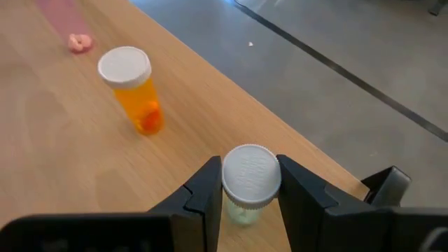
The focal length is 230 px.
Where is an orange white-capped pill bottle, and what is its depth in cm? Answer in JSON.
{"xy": [124, 69], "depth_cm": 12.2}
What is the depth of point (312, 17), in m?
1.874
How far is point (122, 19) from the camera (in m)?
0.233
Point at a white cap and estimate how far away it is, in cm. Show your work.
Position in the image: (250, 165)
Edges: (251, 144), (251, 208)
Apparent size = 208 − 144 = 64 px
Physical size ≈ 2.7 cm
Depth = focal length × physical size / apparent size = 230 × 2.7 / 64 = 9.7 cm
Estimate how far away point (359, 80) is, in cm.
155.9
